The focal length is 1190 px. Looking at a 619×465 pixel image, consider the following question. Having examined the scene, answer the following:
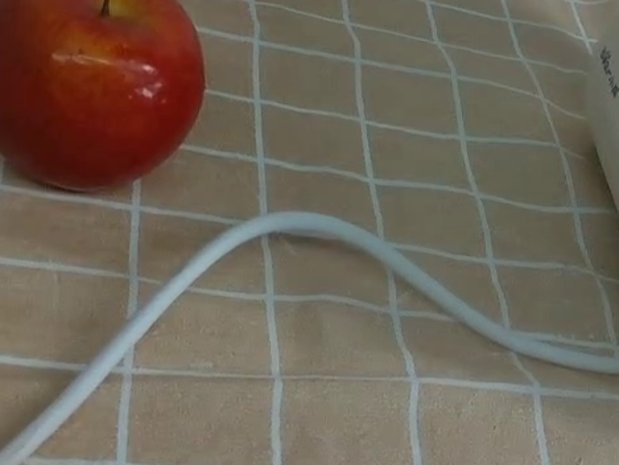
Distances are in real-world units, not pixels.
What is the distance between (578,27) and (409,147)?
19.9 centimetres

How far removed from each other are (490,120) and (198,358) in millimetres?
232

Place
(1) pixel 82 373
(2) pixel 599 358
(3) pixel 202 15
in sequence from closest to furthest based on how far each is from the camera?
(1) pixel 82 373
(2) pixel 599 358
(3) pixel 202 15

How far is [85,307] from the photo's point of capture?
0.41 m

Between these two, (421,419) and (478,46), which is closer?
(421,419)

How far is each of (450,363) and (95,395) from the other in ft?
0.43

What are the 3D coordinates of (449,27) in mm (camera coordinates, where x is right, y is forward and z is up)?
(74, 631, 110)

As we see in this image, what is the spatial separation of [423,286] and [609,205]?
5.59 inches

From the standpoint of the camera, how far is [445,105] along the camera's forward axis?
57.3 centimetres

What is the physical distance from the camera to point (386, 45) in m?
0.59

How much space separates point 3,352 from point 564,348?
211 mm

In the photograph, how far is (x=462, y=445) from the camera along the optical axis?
419 millimetres

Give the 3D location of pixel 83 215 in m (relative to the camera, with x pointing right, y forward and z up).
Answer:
(-0.079, 0.438, 0.006)

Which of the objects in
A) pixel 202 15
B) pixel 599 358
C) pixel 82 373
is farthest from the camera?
pixel 202 15

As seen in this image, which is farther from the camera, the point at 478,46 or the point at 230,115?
the point at 478,46

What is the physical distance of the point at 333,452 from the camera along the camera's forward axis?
0.40 metres

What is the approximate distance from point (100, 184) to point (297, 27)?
0.18 m

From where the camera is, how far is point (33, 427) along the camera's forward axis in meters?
0.37

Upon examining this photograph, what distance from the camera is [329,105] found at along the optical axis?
54.1 cm

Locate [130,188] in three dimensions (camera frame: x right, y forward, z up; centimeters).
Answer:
(-6.6, 45.5, 1.7)

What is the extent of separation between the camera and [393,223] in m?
0.49

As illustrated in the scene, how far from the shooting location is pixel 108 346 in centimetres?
39.6

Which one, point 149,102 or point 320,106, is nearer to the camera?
point 149,102
